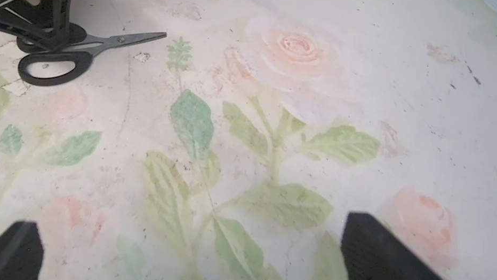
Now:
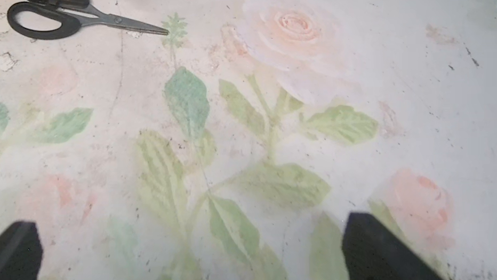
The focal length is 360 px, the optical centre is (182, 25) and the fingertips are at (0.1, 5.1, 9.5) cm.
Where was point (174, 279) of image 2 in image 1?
out of view
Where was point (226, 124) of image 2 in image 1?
[230, 146]
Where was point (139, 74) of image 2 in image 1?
[146, 98]
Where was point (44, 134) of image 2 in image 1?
[55, 157]
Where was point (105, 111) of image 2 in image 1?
[113, 134]
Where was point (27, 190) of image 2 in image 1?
[39, 211]
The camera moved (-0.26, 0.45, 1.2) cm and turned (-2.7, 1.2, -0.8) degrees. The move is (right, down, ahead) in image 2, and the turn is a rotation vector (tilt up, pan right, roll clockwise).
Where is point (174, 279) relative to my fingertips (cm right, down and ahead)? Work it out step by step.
In image 1: out of view, so can't triangulate
Depth by eye: about 18.1 cm
Right of the camera: about -0.4 cm
Down from the camera: about 11.9 cm
From the fingertips = (right, down, depth) - fingertips = (-0.4, 11.9, 18.1) - (0.1, 5.1, 9.5) = (-0.5, 6.8, 8.6) cm
Between the fingers? no
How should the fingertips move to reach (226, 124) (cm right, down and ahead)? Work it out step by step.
In image 1: (230, 146)
Lens distortion: small
Corrected for the turn = (230, 146) rotated by (2.7, -1.2, 0.8) degrees = (220, 128)
Disparity in x = 220 - 226 = -6 px, too small to triangulate
Depth by eye: about 24.5 cm
Right of the camera: about 3.0 cm
Down from the camera: about 6.3 cm
From the fingertips = (right, down, depth) - fingertips = (3.0, 6.3, 24.5) - (0.1, 5.1, 9.5) = (2.9, 1.2, 15.0) cm
Between the fingers? no
